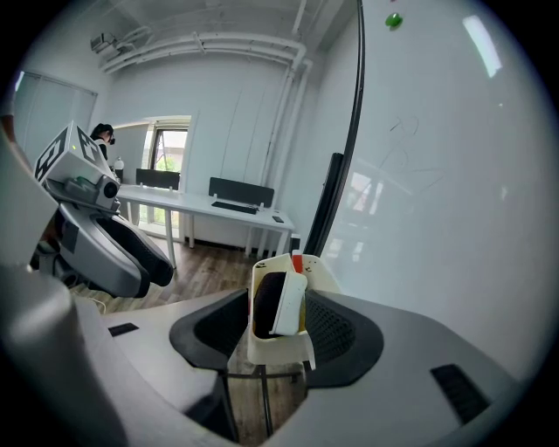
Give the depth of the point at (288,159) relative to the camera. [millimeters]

1619 mm.

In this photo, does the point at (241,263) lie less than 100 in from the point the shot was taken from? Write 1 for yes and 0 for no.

1

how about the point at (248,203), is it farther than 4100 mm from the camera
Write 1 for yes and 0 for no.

0

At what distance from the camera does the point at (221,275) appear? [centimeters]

140.7 cm.

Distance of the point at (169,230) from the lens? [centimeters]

108.4 cm.

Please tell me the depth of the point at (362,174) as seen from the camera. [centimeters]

13.7 cm.

